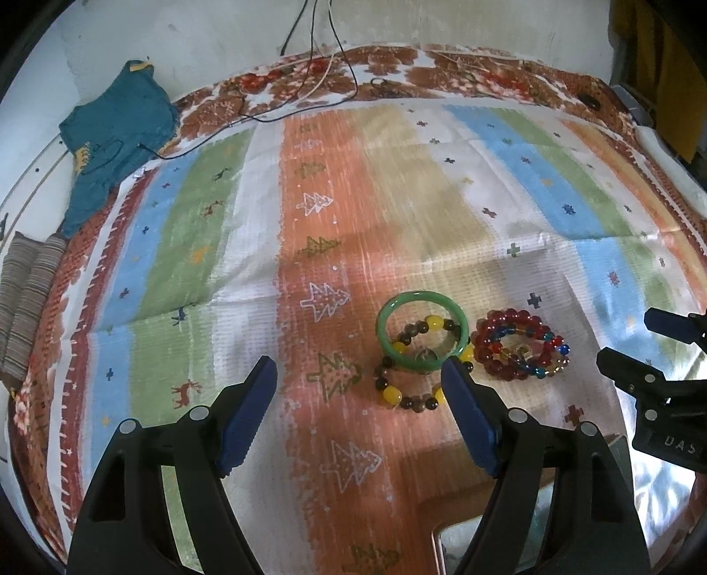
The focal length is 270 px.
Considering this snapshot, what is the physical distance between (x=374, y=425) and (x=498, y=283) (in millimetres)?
165

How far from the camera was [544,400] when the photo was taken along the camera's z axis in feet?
0.567

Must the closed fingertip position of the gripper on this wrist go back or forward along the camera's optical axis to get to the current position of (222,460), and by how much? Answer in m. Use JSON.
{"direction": "back", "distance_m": 0.071}

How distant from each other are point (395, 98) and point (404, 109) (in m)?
0.079

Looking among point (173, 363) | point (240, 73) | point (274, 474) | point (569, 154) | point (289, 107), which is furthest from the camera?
point (240, 73)

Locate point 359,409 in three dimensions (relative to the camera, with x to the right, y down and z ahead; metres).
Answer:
(0.001, 0.085, 0.184)

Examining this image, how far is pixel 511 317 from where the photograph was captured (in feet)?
0.686

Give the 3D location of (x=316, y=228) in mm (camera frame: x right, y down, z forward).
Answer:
(-45, -67, 279)

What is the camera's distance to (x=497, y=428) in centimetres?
6.7

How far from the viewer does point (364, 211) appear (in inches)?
11.28

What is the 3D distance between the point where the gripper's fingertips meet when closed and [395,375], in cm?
7.9

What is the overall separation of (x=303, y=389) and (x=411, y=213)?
0.204 metres

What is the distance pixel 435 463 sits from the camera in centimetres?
16.1

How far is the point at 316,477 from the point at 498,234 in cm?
27.1

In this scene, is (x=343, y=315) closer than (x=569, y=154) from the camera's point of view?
Yes

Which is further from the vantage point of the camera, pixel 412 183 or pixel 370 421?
pixel 412 183

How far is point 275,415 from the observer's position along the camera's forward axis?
181 mm

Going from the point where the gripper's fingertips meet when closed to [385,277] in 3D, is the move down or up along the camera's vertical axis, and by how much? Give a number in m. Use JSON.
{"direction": "up", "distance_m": 0.048}

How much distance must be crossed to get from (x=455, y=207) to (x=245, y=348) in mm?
255

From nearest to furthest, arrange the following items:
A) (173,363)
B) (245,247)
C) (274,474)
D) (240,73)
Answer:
(274,474) → (173,363) → (245,247) → (240,73)

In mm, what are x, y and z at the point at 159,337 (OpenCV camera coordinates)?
(-202, 46, 220)

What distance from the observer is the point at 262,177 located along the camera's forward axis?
0.335 meters

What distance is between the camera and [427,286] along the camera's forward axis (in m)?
0.234

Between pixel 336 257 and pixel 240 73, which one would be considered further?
pixel 240 73

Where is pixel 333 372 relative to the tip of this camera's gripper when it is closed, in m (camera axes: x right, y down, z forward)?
(-0.019, 0.026, 0.070)

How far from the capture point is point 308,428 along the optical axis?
0.175 meters

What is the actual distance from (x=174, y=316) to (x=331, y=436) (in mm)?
192
